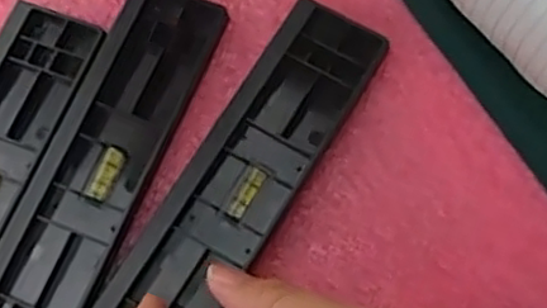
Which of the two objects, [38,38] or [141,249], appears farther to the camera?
[38,38]

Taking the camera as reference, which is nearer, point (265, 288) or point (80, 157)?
point (265, 288)

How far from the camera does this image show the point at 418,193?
0.305 metres

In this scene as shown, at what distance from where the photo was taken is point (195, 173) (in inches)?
12.39

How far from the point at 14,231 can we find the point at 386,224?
14.1 cm

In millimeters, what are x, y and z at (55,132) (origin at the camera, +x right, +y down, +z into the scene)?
(-85, -9, 330)

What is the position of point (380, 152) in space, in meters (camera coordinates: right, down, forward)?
(0.042, 0.000, 0.313)

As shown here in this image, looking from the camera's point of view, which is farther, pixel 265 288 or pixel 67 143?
pixel 67 143

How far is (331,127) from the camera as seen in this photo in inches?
12.29

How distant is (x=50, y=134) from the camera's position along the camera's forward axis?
1.086 feet

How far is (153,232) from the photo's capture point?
312 mm

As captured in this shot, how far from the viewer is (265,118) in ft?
1.048

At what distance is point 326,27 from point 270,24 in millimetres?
27

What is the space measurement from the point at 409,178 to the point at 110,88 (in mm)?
125

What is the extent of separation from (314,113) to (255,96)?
25mm

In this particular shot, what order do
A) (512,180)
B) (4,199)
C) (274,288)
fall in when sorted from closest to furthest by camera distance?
(274,288) < (512,180) < (4,199)

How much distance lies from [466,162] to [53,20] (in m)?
0.180

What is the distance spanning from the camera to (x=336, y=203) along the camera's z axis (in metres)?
0.310

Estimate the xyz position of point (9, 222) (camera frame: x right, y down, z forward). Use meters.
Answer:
(-0.099, 0.026, 0.322)

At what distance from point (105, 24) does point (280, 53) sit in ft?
0.259

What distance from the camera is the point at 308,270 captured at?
1.003 feet

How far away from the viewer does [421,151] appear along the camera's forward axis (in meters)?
0.310

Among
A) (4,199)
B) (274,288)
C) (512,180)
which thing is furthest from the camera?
(4,199)
